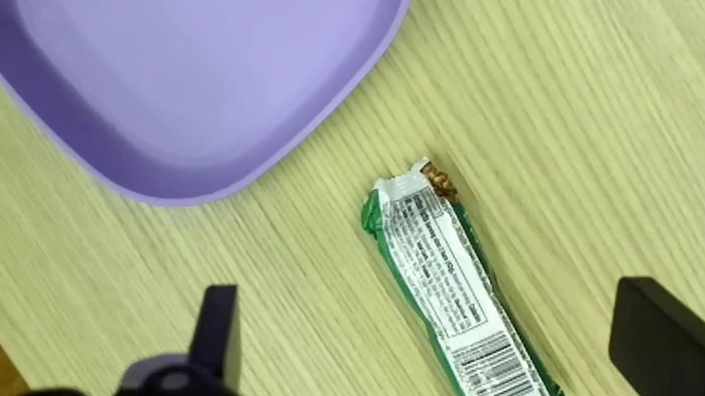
1. How far into the scene is the shallow purple dish at pixel (x=203, y=19), counting from the camera in meters? No need to be exact. Use a full sentence.
In this image, the depth of the shallow purple dish at pixel (x=203, y=19) is roughly 0.32m.
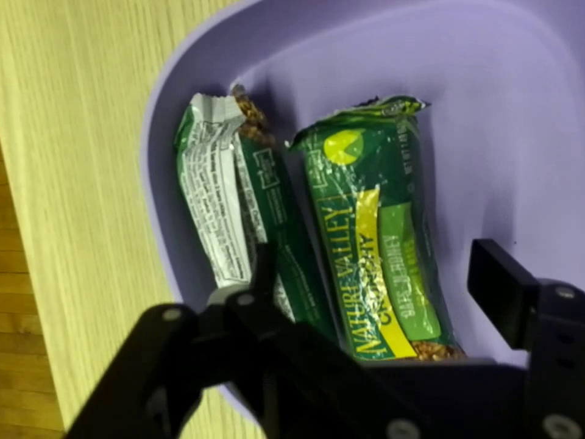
2. How far into the scene is point (x=562, y=171), counting from the camera in meters? No need to be exact. Use a full sentence.
In this image, the depth of point (x=562, y=171) is roughly 0.17m.
